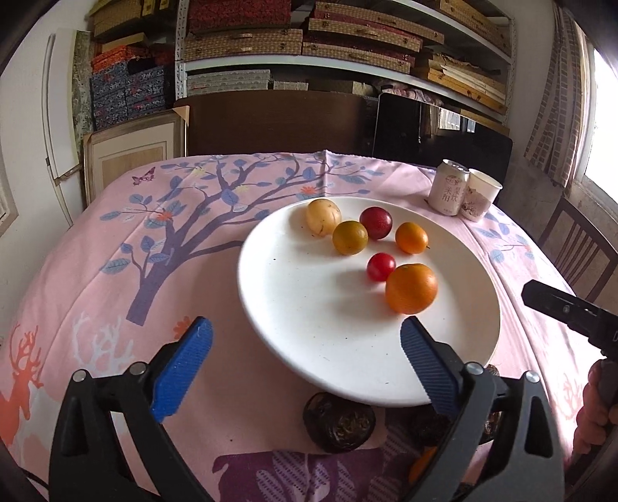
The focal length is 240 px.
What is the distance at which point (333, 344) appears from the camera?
0.170 metres

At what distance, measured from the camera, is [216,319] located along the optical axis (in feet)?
0.610

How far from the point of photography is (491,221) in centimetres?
36.3

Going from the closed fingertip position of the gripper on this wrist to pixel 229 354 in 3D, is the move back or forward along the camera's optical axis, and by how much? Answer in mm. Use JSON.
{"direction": "forward", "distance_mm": 34}

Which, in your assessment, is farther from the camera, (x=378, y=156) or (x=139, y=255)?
(x=378, y=156)

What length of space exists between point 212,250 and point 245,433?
188 mm

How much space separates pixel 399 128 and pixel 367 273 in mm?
993

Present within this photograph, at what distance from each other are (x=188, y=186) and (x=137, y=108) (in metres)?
1.039

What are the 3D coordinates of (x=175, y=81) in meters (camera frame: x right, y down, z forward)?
(-0.604, -0.801, 0.759)

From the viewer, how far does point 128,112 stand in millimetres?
823

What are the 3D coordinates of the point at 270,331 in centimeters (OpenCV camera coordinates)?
(-2.3, 5.1, 15.0)

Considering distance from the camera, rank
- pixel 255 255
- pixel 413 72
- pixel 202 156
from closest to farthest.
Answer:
pixel 255 255
pixel 202 156
pixel 413 72

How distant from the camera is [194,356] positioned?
0.090 meters

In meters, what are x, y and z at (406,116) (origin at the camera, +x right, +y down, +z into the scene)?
(0.464, -0.635, 0.886)

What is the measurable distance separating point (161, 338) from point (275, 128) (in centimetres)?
102.6

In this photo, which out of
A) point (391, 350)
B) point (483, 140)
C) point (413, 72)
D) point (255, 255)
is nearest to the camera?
point (391, 350)

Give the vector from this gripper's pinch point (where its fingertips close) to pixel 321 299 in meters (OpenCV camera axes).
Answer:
(0.014, 0.005, 0.076)

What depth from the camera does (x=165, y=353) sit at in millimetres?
76

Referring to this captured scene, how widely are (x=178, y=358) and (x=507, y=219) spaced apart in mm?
586

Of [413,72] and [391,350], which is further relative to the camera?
[413,72]

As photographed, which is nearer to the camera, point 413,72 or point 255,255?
point 255,255

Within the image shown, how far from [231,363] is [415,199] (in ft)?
1.301

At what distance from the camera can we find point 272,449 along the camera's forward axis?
0.114m

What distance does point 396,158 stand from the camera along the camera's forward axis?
3.328 feet

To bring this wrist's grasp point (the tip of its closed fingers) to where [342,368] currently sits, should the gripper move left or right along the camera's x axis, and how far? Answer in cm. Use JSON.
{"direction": "right", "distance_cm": 2.6}

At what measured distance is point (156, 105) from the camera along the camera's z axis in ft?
2.788

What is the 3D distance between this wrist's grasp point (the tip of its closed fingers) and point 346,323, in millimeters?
70
